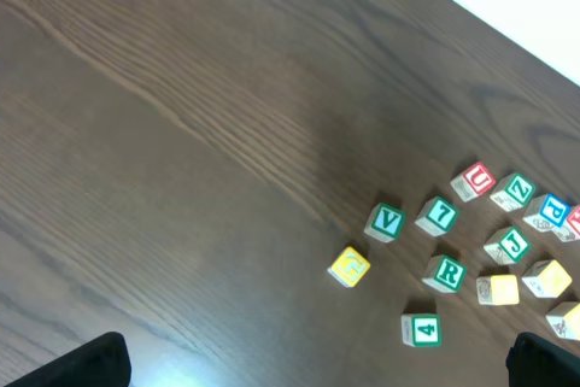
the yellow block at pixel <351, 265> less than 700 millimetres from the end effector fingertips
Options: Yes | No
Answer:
Yes
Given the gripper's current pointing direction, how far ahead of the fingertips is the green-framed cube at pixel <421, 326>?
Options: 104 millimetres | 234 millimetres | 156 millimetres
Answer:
234 millimetres
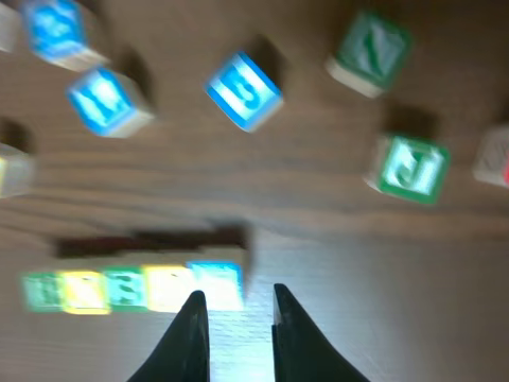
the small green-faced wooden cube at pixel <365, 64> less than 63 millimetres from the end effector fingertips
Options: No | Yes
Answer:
No
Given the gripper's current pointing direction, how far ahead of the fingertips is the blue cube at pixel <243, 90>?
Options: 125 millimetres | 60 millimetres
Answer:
125 millimetres
